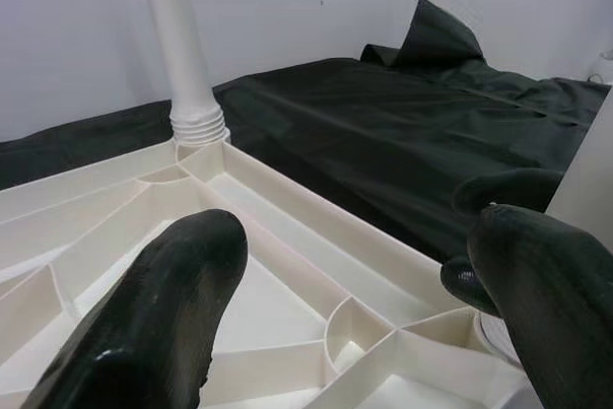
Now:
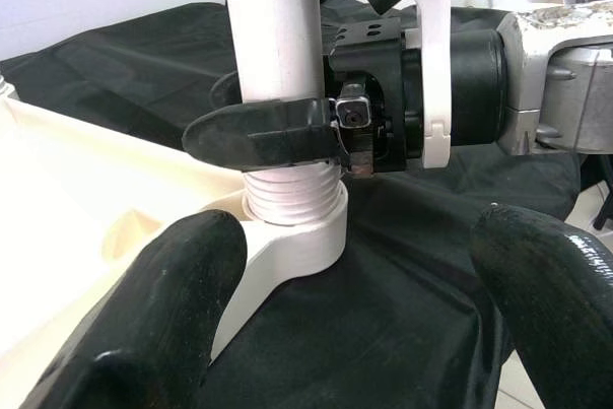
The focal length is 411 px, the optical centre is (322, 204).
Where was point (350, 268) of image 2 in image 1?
hidden
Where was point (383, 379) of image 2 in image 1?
out of view
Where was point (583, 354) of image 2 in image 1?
on the gripper
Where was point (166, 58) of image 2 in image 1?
[316, 109]
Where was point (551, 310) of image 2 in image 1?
on the gripper
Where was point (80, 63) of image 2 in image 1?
[243, 108]
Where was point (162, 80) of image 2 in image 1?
[316, 132]
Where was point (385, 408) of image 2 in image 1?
out of view
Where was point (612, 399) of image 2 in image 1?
on the gripper
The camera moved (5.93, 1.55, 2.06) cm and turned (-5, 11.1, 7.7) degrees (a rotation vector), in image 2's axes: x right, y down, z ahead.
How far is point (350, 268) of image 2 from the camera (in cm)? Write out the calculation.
Same point in image 1: hidden, so can't triangulate
Depth ≈ 22.9 cm
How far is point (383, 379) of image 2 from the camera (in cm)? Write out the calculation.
Same point in image 1: out of view, so can't triangulate
Depth ≈ 18.3 cm
